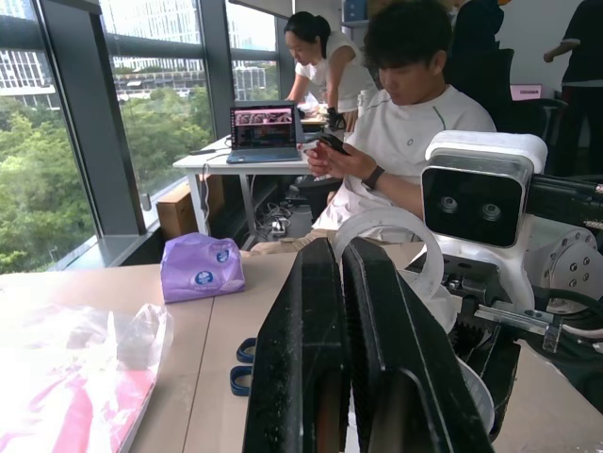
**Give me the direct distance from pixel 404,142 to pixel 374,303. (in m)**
Looks like 0.934 m.

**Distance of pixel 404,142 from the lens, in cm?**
That's 94.3 cm.

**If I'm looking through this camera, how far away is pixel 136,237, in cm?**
About 137.8 cm from the camera.

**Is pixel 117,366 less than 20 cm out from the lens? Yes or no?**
No

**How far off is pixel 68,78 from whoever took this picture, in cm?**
117.3 cm or so.

